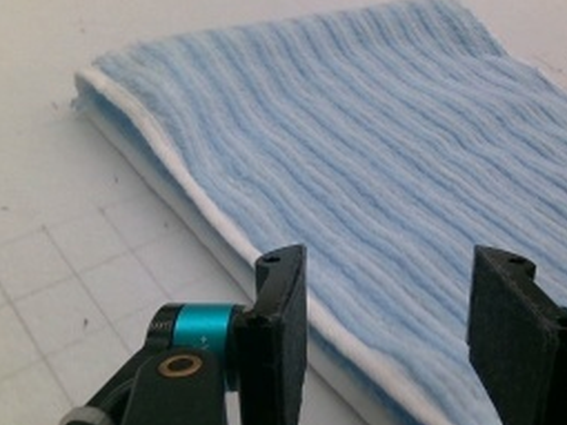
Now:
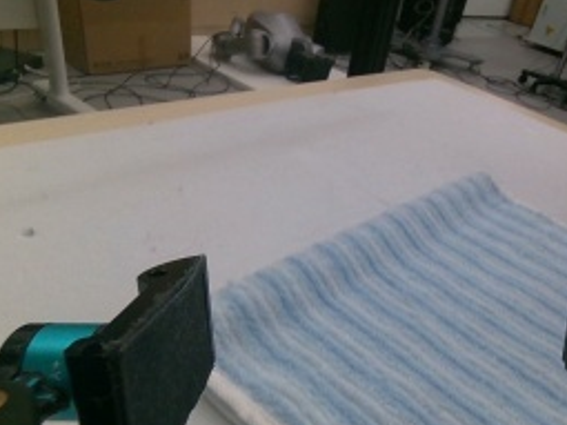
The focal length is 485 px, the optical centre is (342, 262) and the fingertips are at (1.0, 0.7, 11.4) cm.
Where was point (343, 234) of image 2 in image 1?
[268, 25]
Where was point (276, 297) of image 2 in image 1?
[207, 82]
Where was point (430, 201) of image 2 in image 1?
[369, 12]
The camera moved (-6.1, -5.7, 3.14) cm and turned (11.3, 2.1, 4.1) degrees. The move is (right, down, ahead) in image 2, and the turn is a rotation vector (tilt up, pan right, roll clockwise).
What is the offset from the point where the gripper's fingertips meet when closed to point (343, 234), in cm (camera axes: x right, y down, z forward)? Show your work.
Same point in image 1: (268, 25)
Lens distortion: small
With the camera's turn undone = (268, 25) rotated by (-11.3, -2.1, -4.1) degrees = (243, 139)
Shift in x = 243 - 343 = -100 px
Pixels from centre = 243 - 342 = -99 px
Depth = (focal length * move right - pixels from centre * move ahead) / shift = (485 * (-6.1) - (-99) * 3.14) / (-100) = (-2958.5 - (-310.86)) / (-100) = -2647.64 / (-100) = 26.5 cm
Right of the camera = (x - centre x) * depth / focal length = (343 - 342) * 26.5 / 485 = 0.1 cm
Down from the camera = (y - centre y) * depth / focal length = (234 - 262) * 26.5 / 485 = -1.5 cm
Offset = (right, down, depth) - fingertips = (0.1, -1.5, 26.5) - (1.0, 0.7, 11.4) = (-0.9, -2.2, 15.1) cm
Would the fingertips close on that exact spot? no
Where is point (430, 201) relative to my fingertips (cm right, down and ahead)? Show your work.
Same point in image 1: (369, 12)
Lens distortion: small
With the camera's turn undone = (369, 12) rotated by (-11.3, -2.1, -4.1) degrees = (336, 123)
Shift in x = 336 - 430 = -94 px
Pixels from centre = 336 - 342 = -6 px
Depth = (focal length * move right - pixels from centre * move ahead) / shift = (485 * (-6.1) - (-6) * 3.14) / (-94) = (-2958.5 - (-18.84)) / (-94) = -2939.66 / (-94) = 31.3 cm
Right of the camera = (x - centre x) * depth / focal length = (430 - 342) * 31.3 / 485 = 5.7 cm
Down from the camera = (y - centre y) * depth / focal length = (201 - 262) * 31.3 / 485 = -3.9 cm
Offset = (right, down, depth) - fingertips = (5.7, -3.9, 31.3) - (1.0, 0.7, 11.4) = (4.7, -4.6, 19.9) cm
Would the fingertips close on that exact spot? no
